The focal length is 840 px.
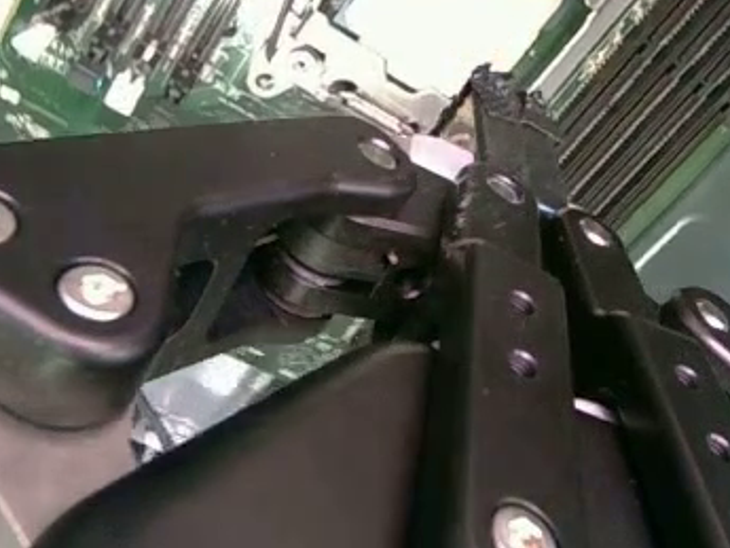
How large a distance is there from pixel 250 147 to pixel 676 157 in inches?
6.51

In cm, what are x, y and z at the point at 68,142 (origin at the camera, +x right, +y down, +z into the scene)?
(-2.9, -1.3, 8.6)

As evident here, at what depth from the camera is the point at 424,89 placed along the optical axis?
21.5cm

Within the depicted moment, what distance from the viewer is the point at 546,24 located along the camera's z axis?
0.203 meters

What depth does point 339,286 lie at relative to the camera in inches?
4.35

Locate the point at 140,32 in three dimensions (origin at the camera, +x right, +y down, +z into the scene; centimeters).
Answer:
(-5.6, -6.1, 21.1)

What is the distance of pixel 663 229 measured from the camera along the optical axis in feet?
0.792

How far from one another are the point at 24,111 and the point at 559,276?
173mm

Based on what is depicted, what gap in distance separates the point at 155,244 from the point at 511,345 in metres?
0.035

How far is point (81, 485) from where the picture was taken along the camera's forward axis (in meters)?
0.069

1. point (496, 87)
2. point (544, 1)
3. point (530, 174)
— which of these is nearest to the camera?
point (530, 174)

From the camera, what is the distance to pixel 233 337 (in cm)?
10.4

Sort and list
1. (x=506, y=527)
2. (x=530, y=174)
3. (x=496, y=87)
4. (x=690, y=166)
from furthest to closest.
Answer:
(x=690, y=166) → (x=496, y=87) → (x=530, y=174) → (x=506, y=527)

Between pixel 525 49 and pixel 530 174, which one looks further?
pixel 525 49

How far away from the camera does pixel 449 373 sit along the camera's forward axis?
8.1 cm

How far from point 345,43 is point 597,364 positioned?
131 millimetres

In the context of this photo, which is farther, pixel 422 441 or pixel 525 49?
pixel 525 49

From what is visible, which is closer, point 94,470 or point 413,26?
point 94,470

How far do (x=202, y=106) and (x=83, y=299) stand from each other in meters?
0.168

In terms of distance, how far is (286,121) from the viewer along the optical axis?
10.8 centimetres

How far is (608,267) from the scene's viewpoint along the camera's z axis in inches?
4.66

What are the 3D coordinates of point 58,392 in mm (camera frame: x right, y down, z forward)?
(-24, 9, 69)
